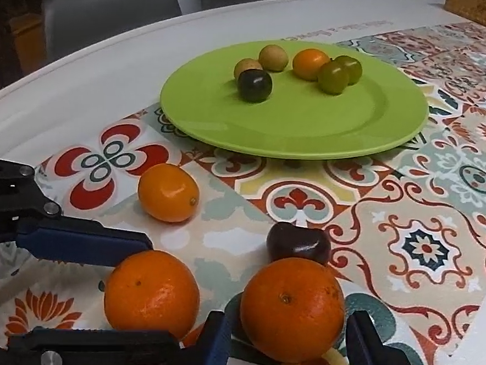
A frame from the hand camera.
In pixel coordinates with the origin at the top-left and y increasing downward, which has the smaller y value: the dark fruit at (287, 239) or the small orange at (293, 301)?
=> the dark fruit
To hold on to the part of the green plate at (379, 113) with a single half-width crop, which side should I cut away, left or right?
=> left
